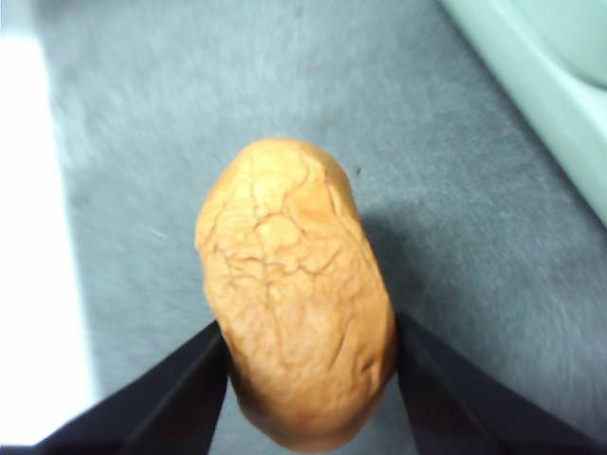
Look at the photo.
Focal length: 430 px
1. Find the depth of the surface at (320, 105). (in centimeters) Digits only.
21.5
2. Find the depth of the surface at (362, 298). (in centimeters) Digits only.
10.7
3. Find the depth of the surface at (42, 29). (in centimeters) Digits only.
28.0
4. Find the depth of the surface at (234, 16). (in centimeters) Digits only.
25.0
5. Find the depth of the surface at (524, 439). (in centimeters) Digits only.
6.6
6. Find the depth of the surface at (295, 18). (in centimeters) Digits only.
24.0
